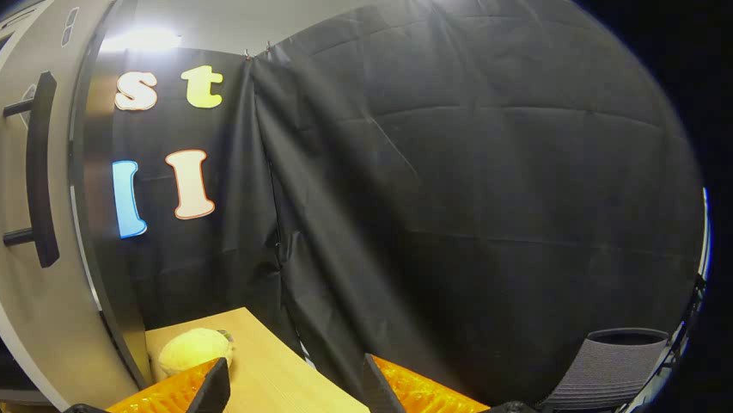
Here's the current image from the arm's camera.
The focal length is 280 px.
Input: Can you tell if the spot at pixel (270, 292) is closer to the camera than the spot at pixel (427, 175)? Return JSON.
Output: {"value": false}
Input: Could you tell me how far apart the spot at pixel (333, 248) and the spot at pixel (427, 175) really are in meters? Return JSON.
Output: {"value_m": 0.393}
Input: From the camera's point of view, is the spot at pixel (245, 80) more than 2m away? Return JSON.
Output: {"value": false}
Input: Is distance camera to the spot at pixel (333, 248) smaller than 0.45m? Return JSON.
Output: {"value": false}
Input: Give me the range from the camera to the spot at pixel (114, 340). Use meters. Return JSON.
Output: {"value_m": 0.221}
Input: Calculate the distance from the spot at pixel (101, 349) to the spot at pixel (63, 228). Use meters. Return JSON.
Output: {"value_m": 0.185}
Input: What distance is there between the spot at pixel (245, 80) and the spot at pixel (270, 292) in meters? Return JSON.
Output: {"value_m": 1.091}
